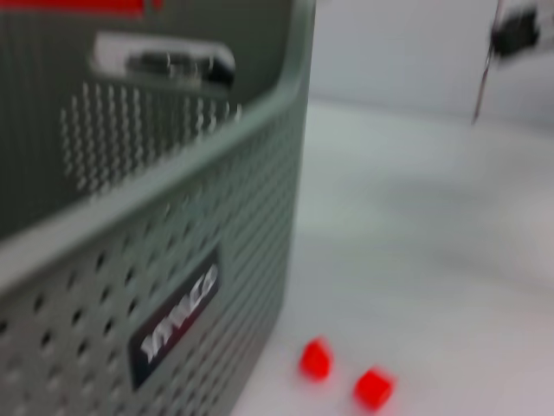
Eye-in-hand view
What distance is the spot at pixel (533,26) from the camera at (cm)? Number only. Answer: 32
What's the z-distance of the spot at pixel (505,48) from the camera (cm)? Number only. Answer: 32
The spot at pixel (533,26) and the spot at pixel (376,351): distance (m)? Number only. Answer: 0.22
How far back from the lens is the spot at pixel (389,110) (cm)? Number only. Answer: 82
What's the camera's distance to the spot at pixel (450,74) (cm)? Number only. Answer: 77
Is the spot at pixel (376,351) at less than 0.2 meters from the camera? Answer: Nope
